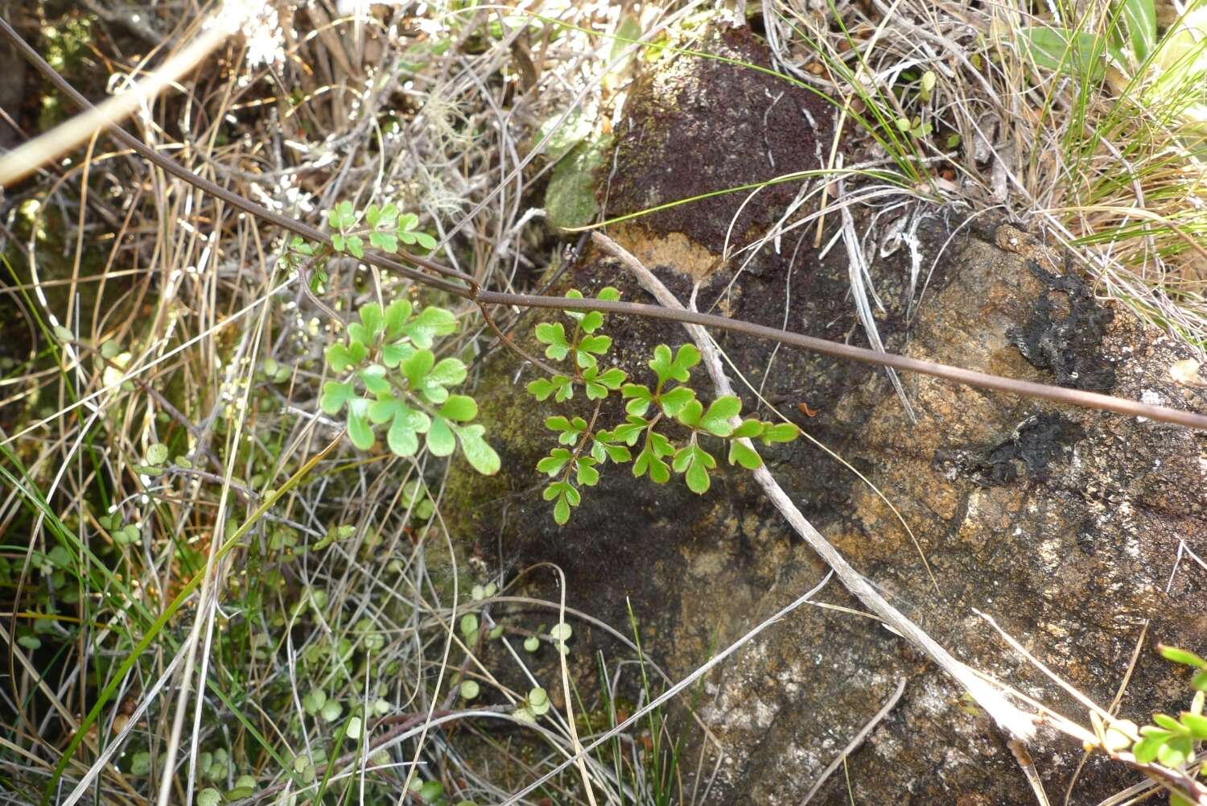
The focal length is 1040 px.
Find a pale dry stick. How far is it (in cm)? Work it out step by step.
Location: (820, 544)
Edge pixels: (591, 236), (1011, 736)
Span in the image = sqrt((1011 - 591)^2 + (736 - 236)^2) = 653 px
Real span ≈ 19.0 cm
Depth = focal length * real span / span in the image = 1040 * 19.0 / 653 = 30.3 cm
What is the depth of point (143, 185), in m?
0.454
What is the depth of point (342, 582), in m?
0.370
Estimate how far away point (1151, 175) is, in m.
0.339
